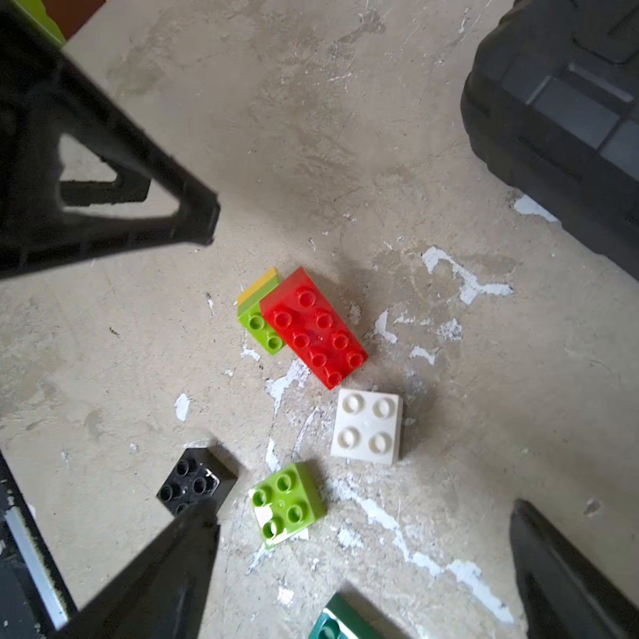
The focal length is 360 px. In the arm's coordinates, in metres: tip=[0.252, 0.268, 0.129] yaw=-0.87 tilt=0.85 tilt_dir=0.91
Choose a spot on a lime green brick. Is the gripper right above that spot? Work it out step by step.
Lime green brick: pixel (289, 507)
Spot straight below the gripper: (405, 492)
Offset right in the picture ≈ -0.060 m
Offset up in the picture ≈ -0.007 m
Picture right, in the arm's axes = (cos(yaw), sin(yaw)) = (cos(-0.87), sin(-0.87)) = (0.645, -0.764)
Picture up, in the arm's axes = (-sin(yaw), cos(yaw)) = (0.764, 0.645)
Move = offset right * picture right + offset up * picture up = -0.060 * (0.645, -0.764) + (-0.007) * (0.764, 0.645) = (-0.044, 0.041) m
Target = tip + move = (0.252, 0.268) + (-0.044, 0.041) = (0.208, 0.309) m
Length of the move = sqrt((-0.044)^2 + 0.041^2) = 0.060 m
Lined up (within 0.02 m)? 0.060 >= 0.02, so no
